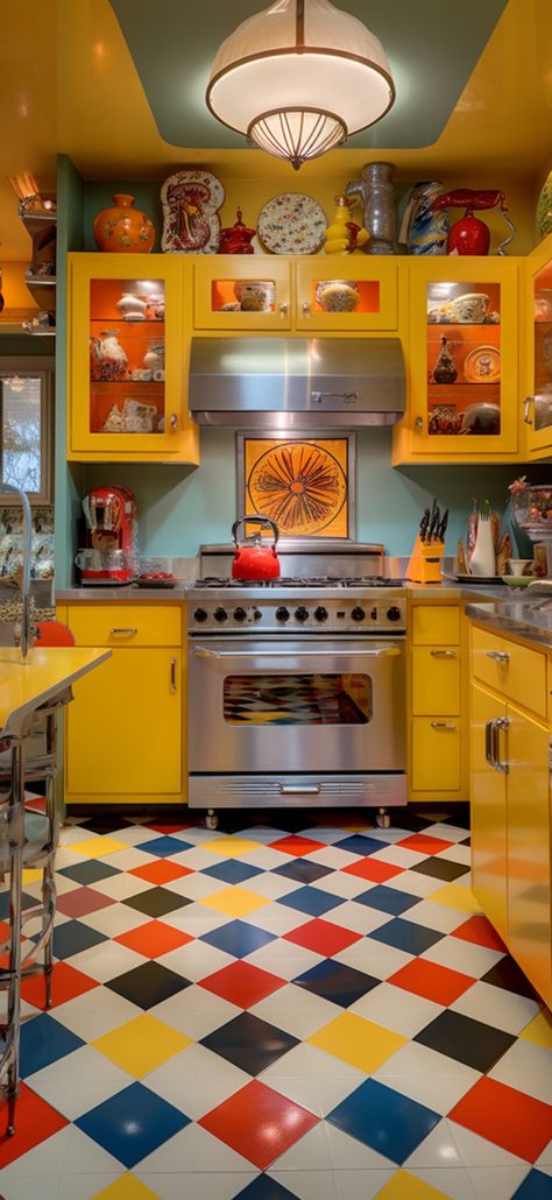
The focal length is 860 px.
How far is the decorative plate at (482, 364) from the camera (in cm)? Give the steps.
Opposite edges: (483, 345), (484, 384)
Real span ~ 16.4 cm
Apparent span = sqrt((484 - 483)**2 + (384 - 345)**2) = 39 px
Distance = focal length * real span / apparent span = 860 * 16.4 / 39 = 361.6 cm
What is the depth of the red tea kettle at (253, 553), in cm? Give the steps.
Opposite edges: (255, 514), (255, 582)
Real span ~ 27.8 cm
Apparent span = 582 - 514 = 68 px
Distance = focal length * real span / apparent span = 860 * 27.8 / 68 = 351.6 cm
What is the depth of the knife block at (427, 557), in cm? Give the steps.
Opposite edges: (419, 535), (419, 584)
Real span ~ 20.0 cm
Apparent span = 584 - 535 = 49 px
Distance = focal length * real span / apparent span = 860 * 20.0 / 49 = 351.0 cm
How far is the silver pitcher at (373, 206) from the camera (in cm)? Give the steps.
Opposite edges: (370, 162), (373, 253)
Real span ~ 39.3 cm
Apparent span = sqrt((373 - 370)**2 + (253 - 162)**2) = 91 px
Distance = focal length * real span / apparent span = 860 * 39.3 / 91 = 371.4 cm
